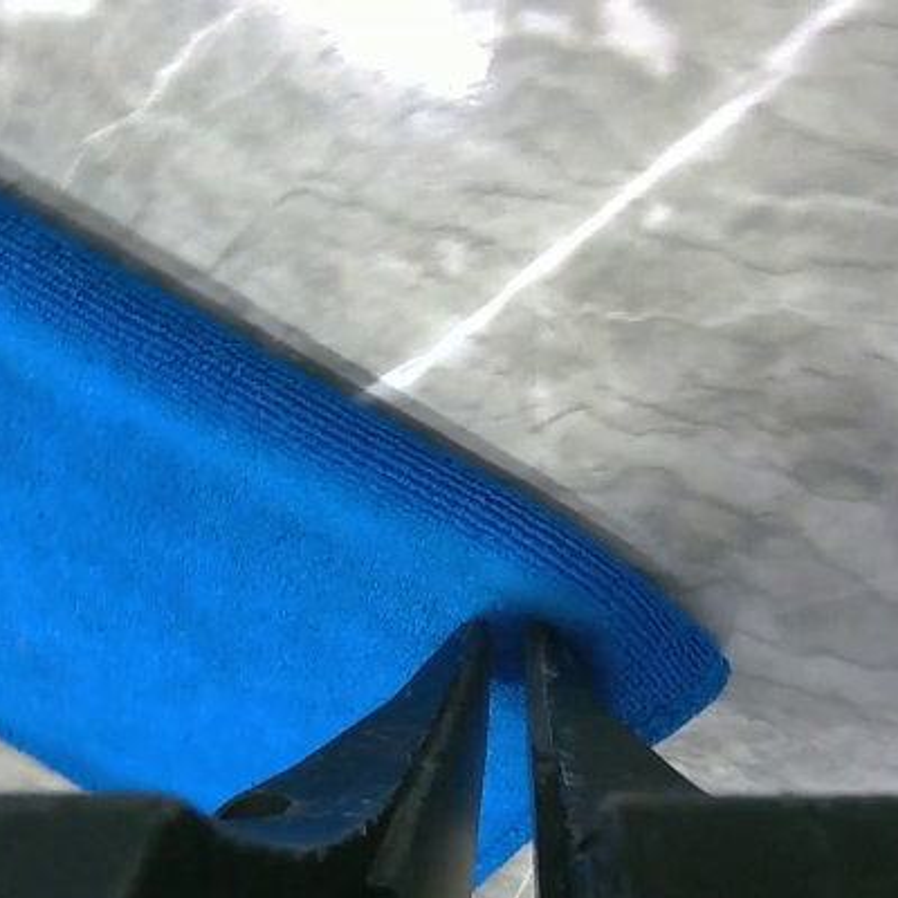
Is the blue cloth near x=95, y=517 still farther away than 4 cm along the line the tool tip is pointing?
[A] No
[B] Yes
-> A
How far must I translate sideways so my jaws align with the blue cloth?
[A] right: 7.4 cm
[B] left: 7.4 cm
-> B
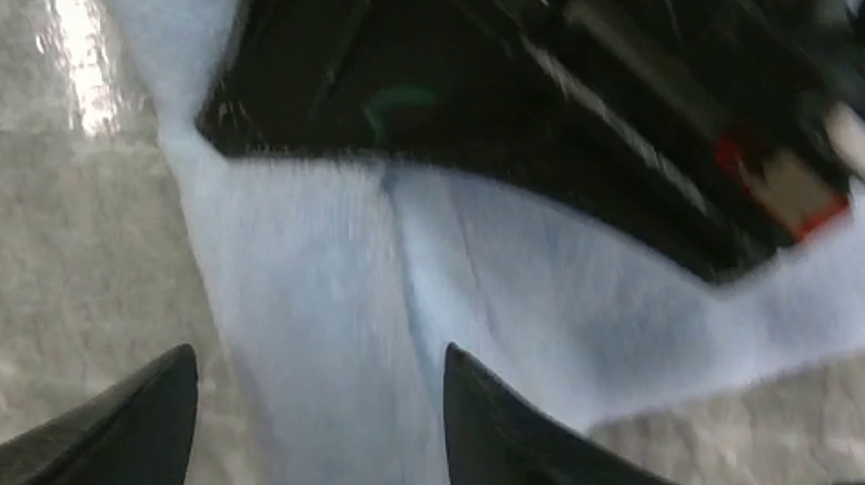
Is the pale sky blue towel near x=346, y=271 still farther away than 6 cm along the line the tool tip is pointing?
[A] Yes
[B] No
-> B
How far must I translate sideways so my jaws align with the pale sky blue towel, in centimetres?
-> Right: 0.6 cm
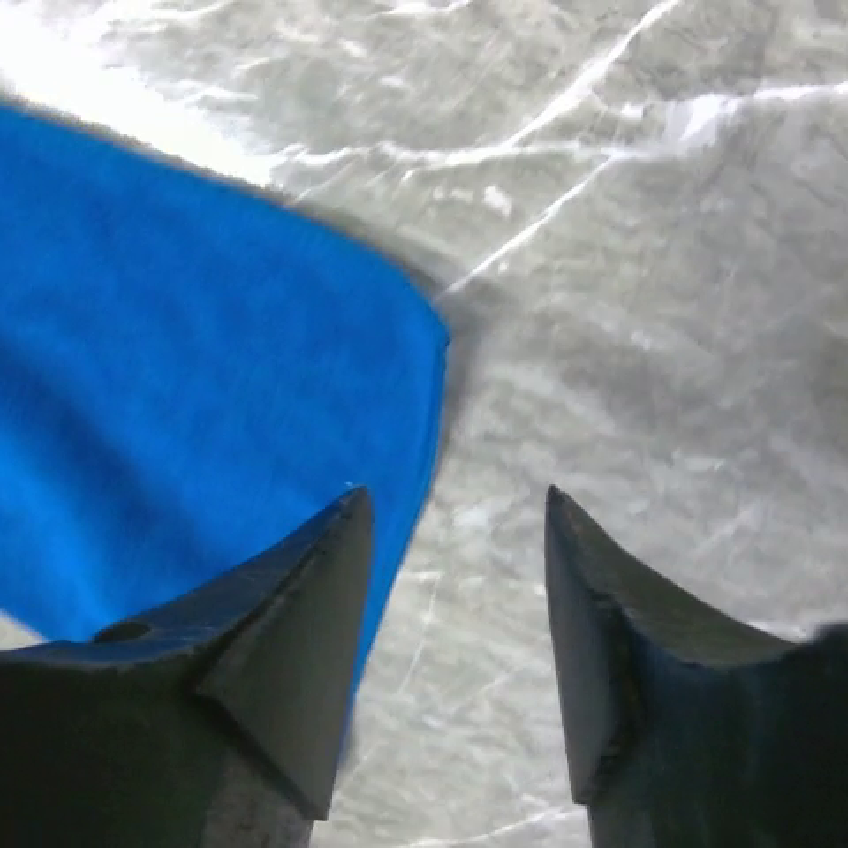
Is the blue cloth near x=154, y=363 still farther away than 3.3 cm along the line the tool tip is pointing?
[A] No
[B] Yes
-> B
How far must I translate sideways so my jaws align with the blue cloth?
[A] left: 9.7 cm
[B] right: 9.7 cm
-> A
